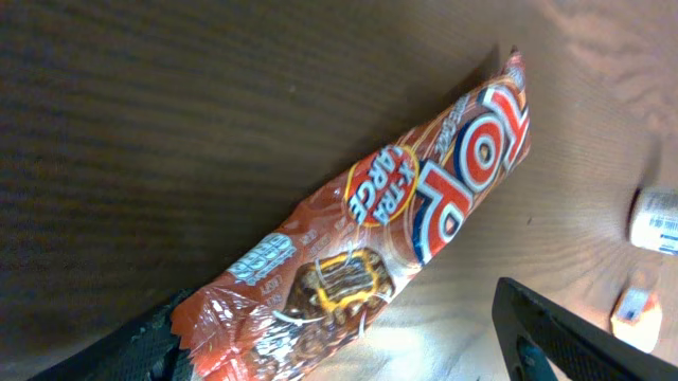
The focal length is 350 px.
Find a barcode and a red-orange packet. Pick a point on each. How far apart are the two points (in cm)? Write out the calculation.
Barcode: pixel (664, 223), depth ≈ 34.7 cm
Red-orange packet: pixel (295, 301), depth ≈ 9.6 cm
Difference in the image plane ≈ 34.6 cm
Depth difference = 34.7 - 9.6 = 25.1 cm
Distance = sqrt(difference in the image plane^2 + depth difference^2) = sqrt(34.6^2 + 25.1^2) = 42.7 cm
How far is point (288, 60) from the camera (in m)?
0.10
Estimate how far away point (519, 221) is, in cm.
21.3
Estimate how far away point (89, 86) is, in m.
0.08
